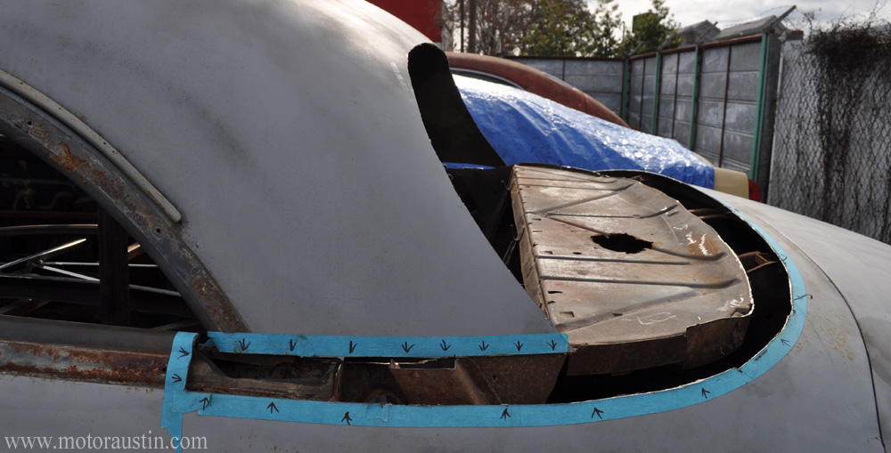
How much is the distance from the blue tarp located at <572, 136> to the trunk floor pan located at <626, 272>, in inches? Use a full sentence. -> From the blue tarp located at <572, 136> to the trunk floor pan located at <626, 272> it is 71 inches.
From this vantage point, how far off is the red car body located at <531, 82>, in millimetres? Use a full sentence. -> The camera is separated from the red car body located at <531, 82> by 4797 millimetres.
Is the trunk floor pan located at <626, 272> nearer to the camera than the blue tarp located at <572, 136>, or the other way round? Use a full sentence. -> In the comparison between the blue tarp located at <572, 136> and the trunk floor pan located at <626, 272>, the closer to the camera is the trunk floor pan.
